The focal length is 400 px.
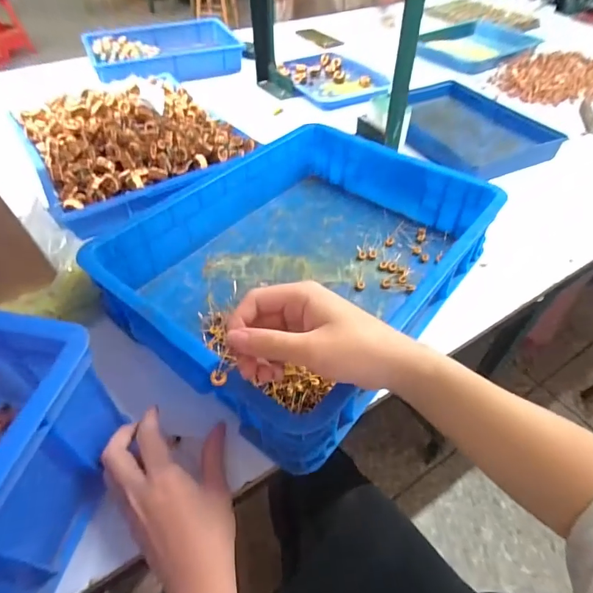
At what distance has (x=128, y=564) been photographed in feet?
1.036

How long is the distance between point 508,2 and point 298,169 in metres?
1.457

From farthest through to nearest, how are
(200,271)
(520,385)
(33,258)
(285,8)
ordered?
1. (285,8)
2. (520,385)
3. (200,271)
4. (33,258)

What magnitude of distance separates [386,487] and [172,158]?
0.940 m

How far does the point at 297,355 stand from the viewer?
0.268 meters

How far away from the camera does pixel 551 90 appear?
0.901 m

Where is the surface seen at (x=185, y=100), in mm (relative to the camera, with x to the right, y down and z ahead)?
(-209, -368, 751)

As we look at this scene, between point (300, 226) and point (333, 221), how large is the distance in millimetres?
52

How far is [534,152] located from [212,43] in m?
0.921

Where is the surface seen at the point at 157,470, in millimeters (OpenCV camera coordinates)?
(-109, 135, 311)

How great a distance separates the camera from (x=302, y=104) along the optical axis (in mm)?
888

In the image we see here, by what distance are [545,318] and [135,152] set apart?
47.75 inches

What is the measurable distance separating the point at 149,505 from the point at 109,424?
85 millimetres

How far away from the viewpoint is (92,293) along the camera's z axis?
0.466 metres

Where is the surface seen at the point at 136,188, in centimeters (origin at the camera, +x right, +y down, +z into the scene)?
(-23.6, -15.9, 58.8)

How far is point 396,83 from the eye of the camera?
63.0cm

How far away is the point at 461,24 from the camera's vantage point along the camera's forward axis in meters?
1.232

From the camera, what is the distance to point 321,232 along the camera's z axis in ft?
1.931

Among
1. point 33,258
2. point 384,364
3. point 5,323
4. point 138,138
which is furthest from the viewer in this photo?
point 138,138

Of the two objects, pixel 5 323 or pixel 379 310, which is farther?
pixel 379 310

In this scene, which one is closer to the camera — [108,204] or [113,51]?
[108,204]

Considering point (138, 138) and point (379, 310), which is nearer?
point (379, 310)

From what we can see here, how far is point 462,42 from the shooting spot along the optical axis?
1257 millimetres
